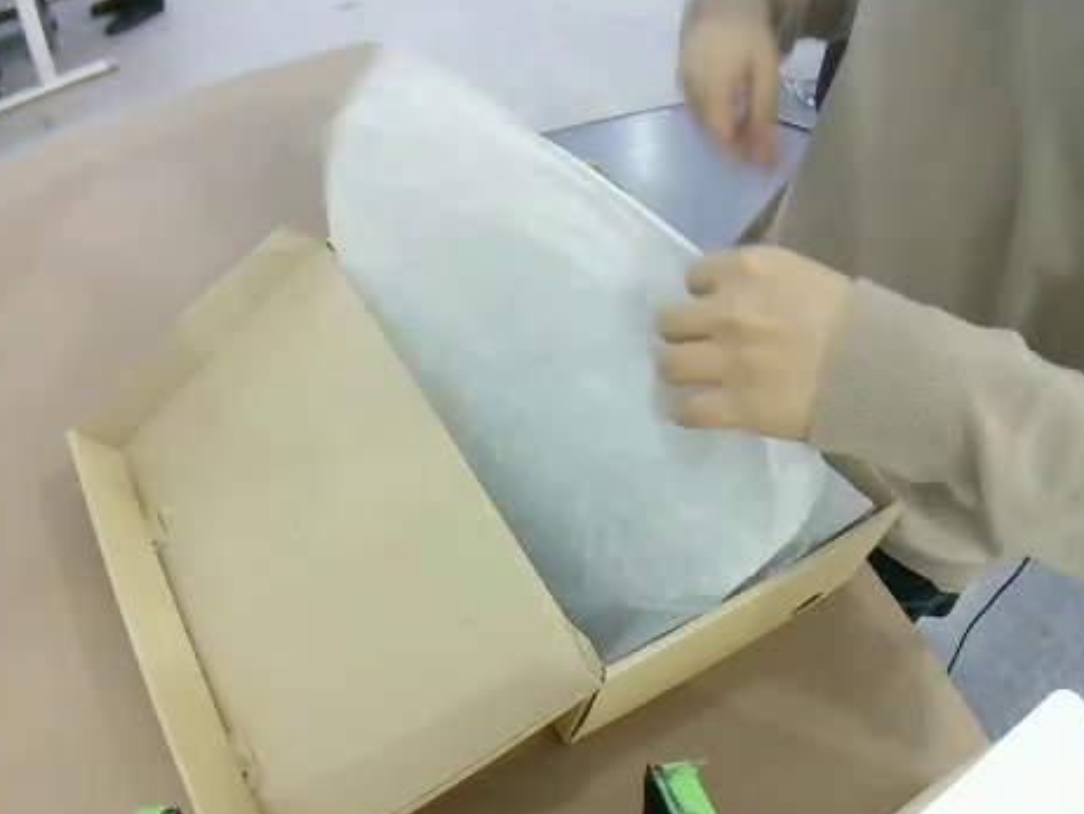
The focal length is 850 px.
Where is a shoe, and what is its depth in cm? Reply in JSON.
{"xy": [130, 17], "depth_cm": 271.9}
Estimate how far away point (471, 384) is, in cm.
48.3
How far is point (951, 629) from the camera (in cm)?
131.7
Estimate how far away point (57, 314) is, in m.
0.668
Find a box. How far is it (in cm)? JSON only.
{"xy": [351, 641], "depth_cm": 44.9}
